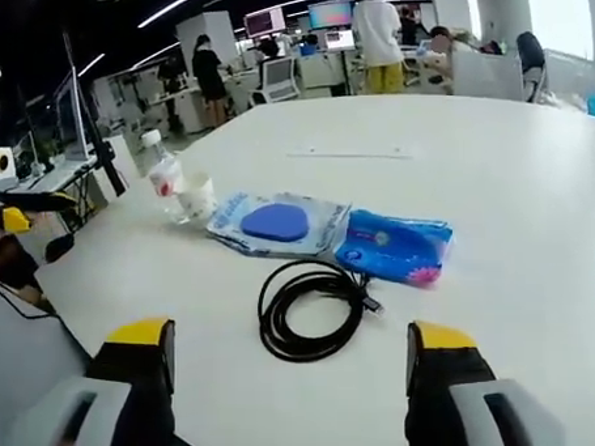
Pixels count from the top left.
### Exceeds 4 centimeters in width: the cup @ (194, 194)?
yep

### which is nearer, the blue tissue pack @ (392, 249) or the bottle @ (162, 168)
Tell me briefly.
The blue tissue pack sits closer.

